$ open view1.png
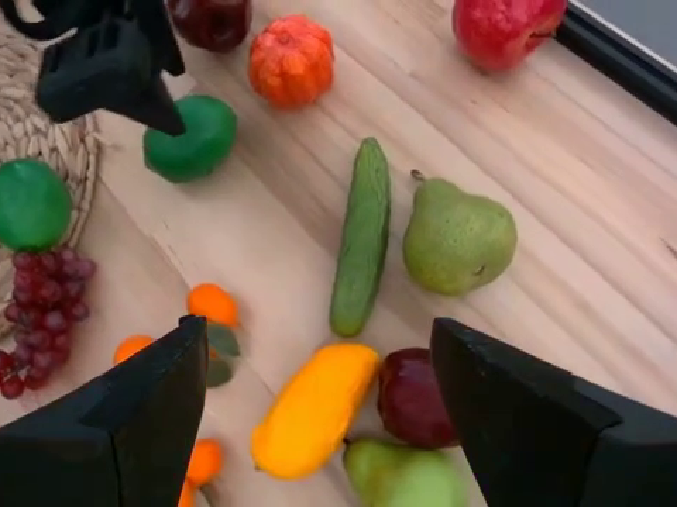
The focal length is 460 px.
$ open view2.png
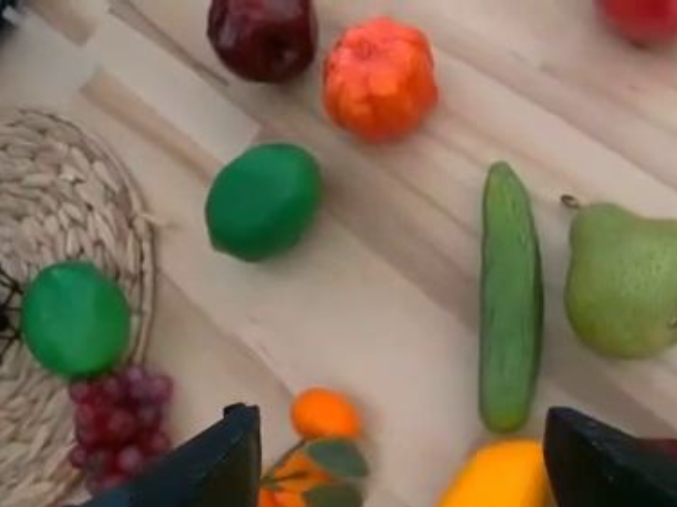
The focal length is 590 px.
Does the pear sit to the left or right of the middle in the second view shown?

Right.

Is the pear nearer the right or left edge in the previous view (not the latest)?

Right.

